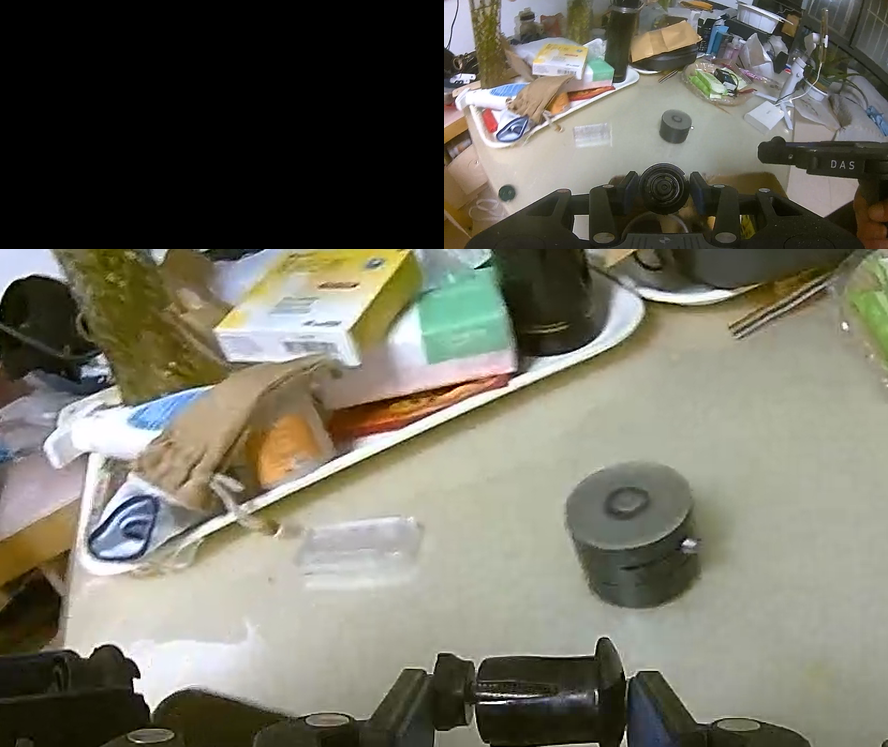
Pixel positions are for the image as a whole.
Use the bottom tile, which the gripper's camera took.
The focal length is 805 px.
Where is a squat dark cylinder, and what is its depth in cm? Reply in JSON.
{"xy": [631, 537], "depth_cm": 34.2}
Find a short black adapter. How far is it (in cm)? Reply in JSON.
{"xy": [549, 704], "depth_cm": 12.4}
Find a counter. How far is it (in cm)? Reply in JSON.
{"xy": [866, 612], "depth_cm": 32.9}
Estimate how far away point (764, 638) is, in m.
0.33
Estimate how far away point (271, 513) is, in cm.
49.4
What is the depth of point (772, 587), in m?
0.35
